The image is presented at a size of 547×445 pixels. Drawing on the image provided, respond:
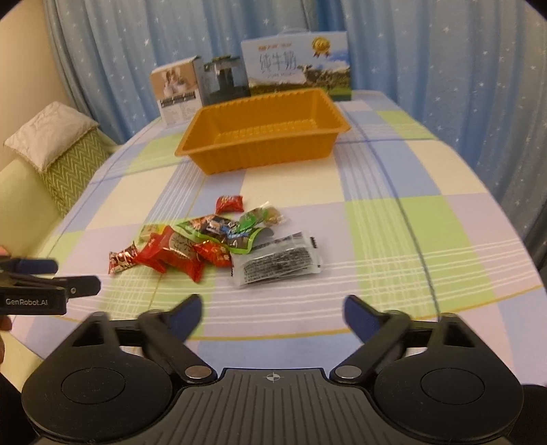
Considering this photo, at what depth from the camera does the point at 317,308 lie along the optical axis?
22.4cm

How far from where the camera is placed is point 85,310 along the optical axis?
0.252 meters

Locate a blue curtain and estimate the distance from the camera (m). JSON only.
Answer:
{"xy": [427, 51], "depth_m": 0.548}

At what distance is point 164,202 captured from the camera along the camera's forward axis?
385mm

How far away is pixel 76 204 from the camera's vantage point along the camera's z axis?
1.494ft

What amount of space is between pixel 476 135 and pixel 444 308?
915mm

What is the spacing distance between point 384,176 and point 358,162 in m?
0.055

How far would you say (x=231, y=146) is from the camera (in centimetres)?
36.4

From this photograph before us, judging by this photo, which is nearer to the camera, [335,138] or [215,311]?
[215,311]

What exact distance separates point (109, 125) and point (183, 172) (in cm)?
126.8

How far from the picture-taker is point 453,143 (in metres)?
0.715

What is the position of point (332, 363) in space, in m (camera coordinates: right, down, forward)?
(0.047, 0.102, 0.185)

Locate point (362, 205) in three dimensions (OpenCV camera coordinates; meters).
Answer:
(0.113, -0.040, 0.310)

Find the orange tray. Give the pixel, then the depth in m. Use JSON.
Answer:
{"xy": [263, 150], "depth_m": 0.379}

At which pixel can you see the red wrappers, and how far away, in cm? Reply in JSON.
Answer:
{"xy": [170, 253], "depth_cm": 25.4}

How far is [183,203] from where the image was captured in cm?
37.5

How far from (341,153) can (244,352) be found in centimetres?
34.7

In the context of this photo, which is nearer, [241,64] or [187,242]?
[187,242]

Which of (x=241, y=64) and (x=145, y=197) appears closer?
(x=145, y=197)

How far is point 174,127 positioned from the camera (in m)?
0.659
